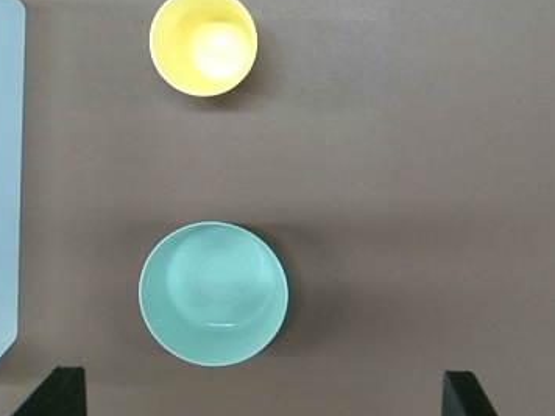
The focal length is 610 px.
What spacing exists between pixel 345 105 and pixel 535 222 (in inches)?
7.66

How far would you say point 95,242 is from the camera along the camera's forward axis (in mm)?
541

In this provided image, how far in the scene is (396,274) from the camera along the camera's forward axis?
535 millimetres

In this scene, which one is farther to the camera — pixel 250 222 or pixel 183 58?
pixel 250 222

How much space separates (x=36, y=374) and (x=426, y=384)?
0.351 m

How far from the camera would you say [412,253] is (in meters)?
0.530

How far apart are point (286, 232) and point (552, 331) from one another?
0.253 metres

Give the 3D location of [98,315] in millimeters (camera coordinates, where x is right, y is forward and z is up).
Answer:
(-158, 555, -94)

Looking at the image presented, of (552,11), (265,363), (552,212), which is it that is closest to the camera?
(552,11)

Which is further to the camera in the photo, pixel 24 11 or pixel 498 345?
pixel 498 345

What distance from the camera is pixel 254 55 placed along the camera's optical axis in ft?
1.502

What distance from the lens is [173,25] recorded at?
475 mm

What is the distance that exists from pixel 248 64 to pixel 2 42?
19.3 cm

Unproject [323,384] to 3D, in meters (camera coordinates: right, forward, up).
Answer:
(0.042, 0.559, -0.157)

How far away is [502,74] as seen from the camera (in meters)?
0.493

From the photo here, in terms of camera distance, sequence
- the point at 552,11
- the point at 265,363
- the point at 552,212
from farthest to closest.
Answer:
the point at 265,363 → the point at 552,212 → the point at 552,11

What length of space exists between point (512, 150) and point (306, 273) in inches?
8.16

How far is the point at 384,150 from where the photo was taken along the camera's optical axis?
0.512m

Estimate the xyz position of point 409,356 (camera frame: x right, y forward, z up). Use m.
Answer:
(0.118, 0.549, -0.132)

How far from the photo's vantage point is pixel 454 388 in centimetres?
14.1

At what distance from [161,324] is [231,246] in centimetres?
8.6

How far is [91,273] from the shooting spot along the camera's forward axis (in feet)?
1.794

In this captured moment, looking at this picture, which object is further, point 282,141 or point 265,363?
point 265,363
